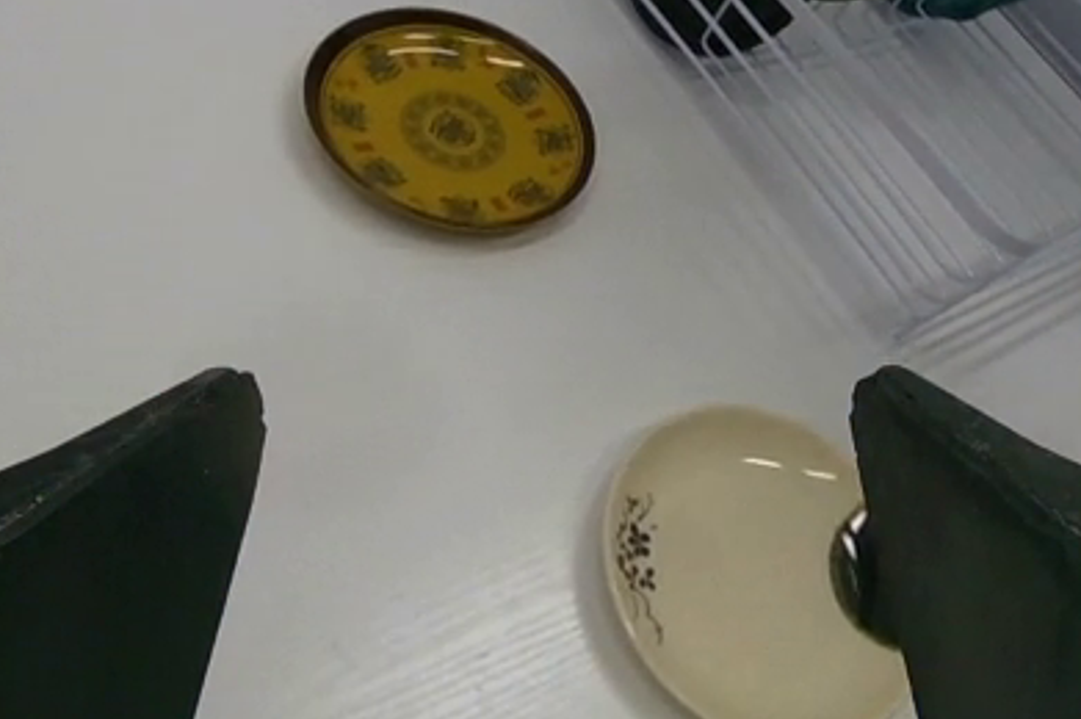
Relative position in the image: is the yellow plate seen at 446,117 right or left of the cream plate seen at 731,504?
left
Does the yellow plate seen at 446,117 span more than 8 centimetres in width? Reply YES or NO.
YES
Answer down or up: on screen, which way is the cream plate seen at 731,504 from the yellow plate seen at 446,117?
down
